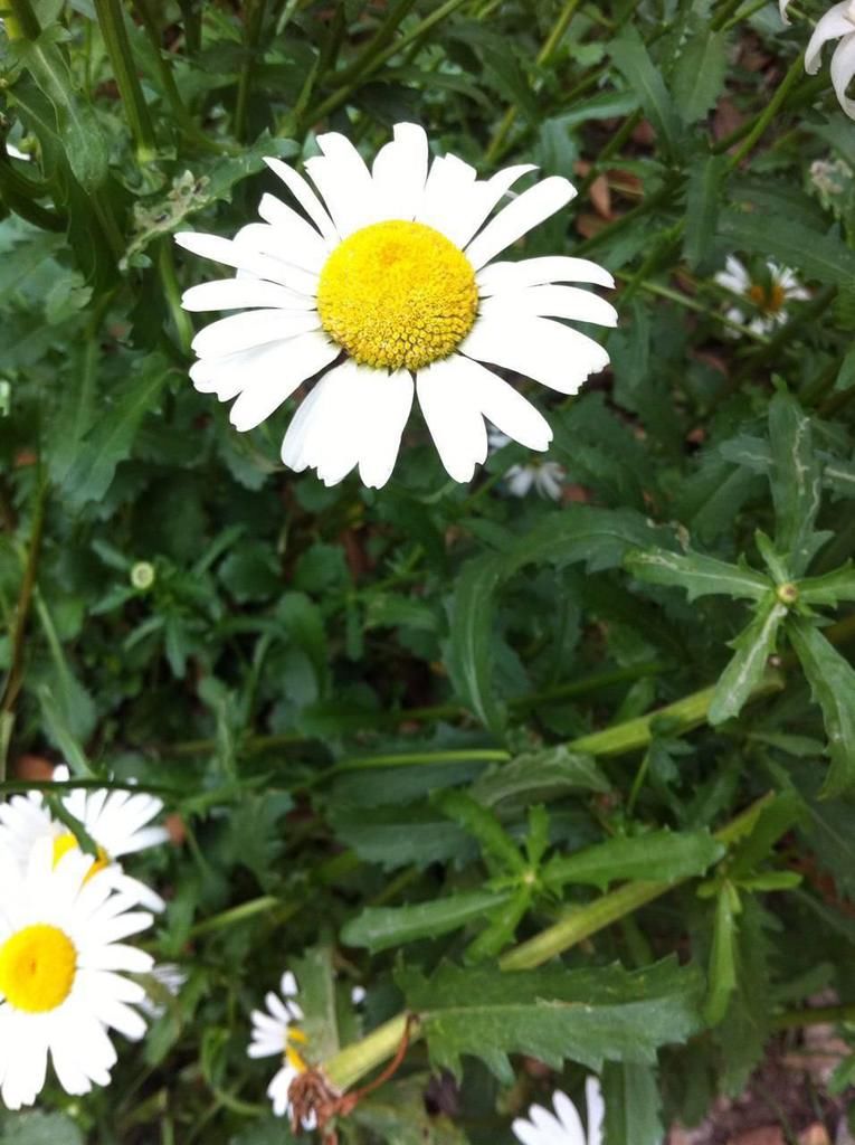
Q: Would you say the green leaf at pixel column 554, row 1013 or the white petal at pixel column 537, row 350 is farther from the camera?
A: My answer is the green leaf.
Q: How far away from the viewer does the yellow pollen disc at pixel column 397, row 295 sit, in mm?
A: About 225 mm.
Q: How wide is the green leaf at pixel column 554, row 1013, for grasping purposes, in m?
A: About 0.02 m, judging by the image.
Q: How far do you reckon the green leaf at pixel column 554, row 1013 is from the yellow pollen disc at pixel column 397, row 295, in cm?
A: About 14 cm apart.
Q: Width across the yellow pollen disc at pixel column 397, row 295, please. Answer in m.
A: Maybe 0.02 m.
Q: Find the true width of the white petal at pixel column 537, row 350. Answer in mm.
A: I'd estimate 9 mm.
